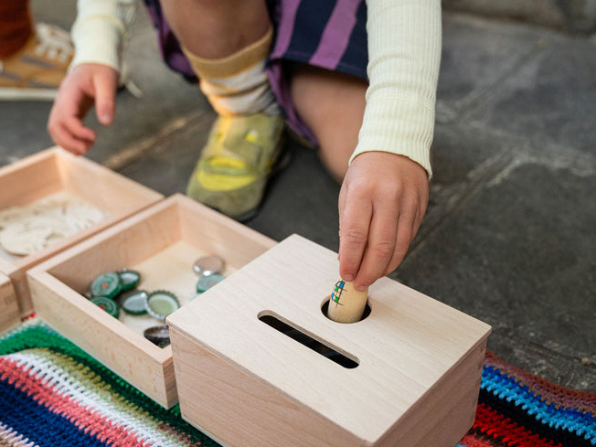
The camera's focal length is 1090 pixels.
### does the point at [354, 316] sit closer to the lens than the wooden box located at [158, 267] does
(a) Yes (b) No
a

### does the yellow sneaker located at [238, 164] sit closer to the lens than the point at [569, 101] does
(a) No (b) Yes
b

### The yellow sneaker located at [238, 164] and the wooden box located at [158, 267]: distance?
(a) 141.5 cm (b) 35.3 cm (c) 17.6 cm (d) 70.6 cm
c

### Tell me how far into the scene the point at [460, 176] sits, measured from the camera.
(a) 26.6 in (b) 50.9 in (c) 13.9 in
b

